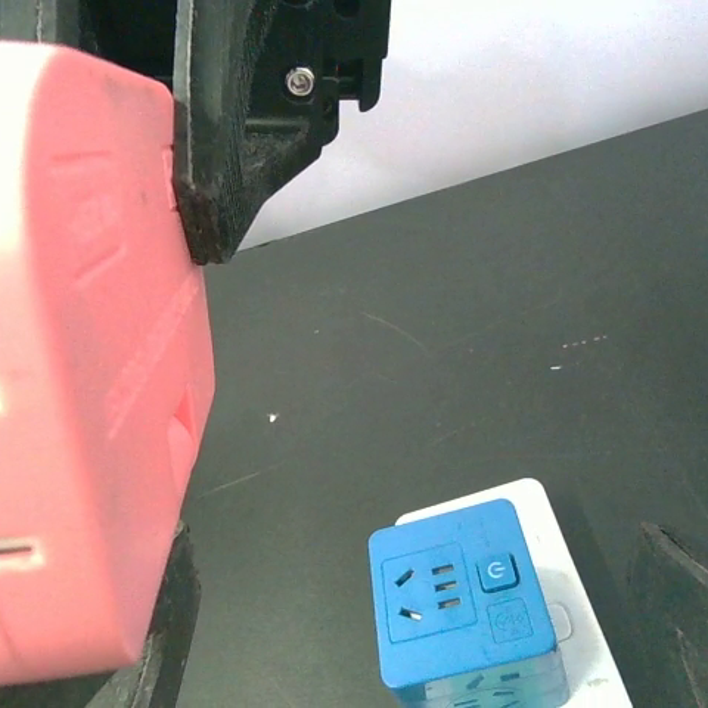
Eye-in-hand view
Q: The gripper must shift which way to line up with the blue socket block at 466,640, left or right?
A: Right
Q: In the wrist image, what vertical offset does the blue socket block at 466,640 have from the end effector's pointing axis, in centimetres? Roughly is fine.
A: 10 centimetres down
Q: Quick one: depth of the blue socket block at 466,640, in centimetres? Roughly is fine.
A: Roughly 19 centimetres
